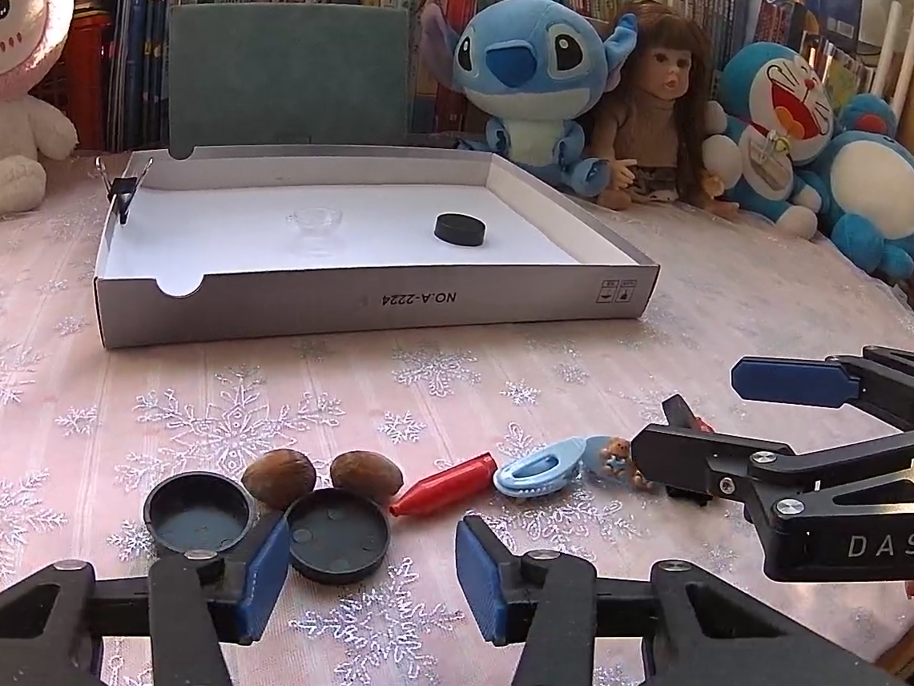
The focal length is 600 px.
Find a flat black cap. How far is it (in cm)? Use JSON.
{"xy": [338, 536], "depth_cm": 18.5}
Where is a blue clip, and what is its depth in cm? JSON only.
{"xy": [537, 472], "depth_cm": 20.8}
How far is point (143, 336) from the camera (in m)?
0.25
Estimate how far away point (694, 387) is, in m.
0.29
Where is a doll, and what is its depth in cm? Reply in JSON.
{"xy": [653, 103], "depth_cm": 52.5}
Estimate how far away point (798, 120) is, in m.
0.53
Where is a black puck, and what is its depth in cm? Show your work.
Pixel: (461, 229)
Endpoints: (435, 223), (484, 236)
Apparent size = sqrt((484 - 435)^2 + (236 - 223)^2) = 51 px
Actual size ≈ 3.4 cm
Depth = focal length * actual size / apparent size = 600 * 3.4 / 51 = 40.0 cm
